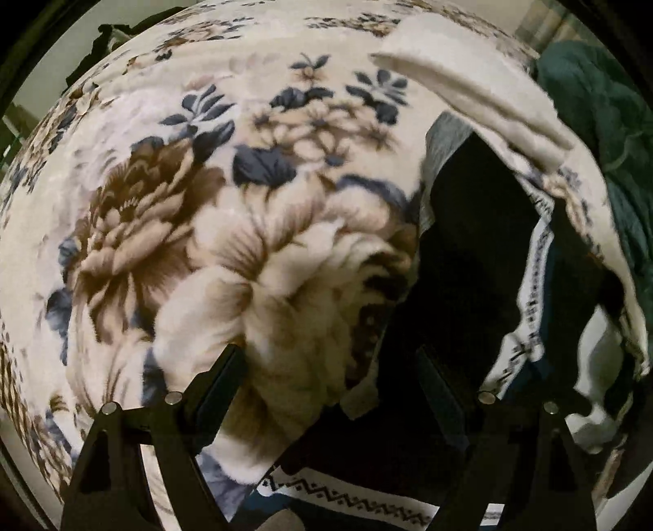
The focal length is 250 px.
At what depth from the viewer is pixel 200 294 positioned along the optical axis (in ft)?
0.36

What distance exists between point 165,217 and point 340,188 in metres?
0.10

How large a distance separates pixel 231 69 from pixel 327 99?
0.369ft

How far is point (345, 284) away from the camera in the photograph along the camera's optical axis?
11.9 centimetres

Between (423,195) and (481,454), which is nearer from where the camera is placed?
(481,454)

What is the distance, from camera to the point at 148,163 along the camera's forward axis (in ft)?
0.41

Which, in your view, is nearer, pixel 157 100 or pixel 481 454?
pixel 481 454

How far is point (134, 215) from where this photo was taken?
0.372 feet

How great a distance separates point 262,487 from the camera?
0.276 ft

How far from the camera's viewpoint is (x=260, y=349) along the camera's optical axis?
107 mm

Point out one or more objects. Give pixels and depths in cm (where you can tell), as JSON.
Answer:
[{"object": "cream cloth", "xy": [482, 98], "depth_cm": 17.2}, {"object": "dark garment", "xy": [474, 253]}, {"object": "white patterned band", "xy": [535, 278]}, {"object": "floral blanket", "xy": [212, 229], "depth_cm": 11.7}, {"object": "dark green blanket", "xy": [604, 123]}]

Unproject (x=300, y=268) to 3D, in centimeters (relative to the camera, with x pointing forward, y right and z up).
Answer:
(11.9, -1.3, 0.3)

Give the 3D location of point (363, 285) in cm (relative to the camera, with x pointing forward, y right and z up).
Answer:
(12.0, 1.7, -0.5)

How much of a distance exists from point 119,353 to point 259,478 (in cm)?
9.7

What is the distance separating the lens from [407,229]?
0.13 meters

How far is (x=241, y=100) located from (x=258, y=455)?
0.734 feet

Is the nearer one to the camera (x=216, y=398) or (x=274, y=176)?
(x=216, y=398)

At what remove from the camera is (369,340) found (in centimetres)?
11.5
